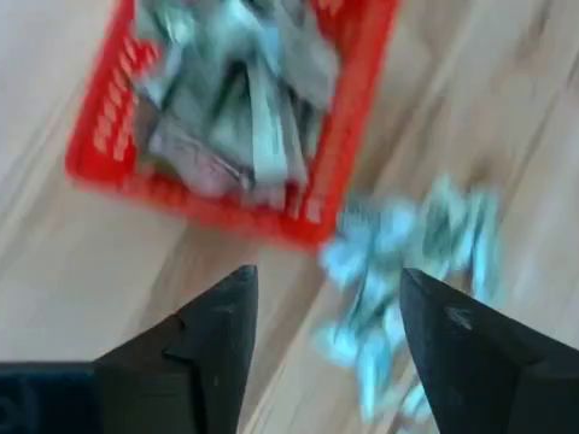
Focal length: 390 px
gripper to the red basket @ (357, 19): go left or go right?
Pretty sure it's right.
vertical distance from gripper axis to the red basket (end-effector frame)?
A correction of 8.6 centimeters up.
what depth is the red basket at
About 21.2 centimeters.
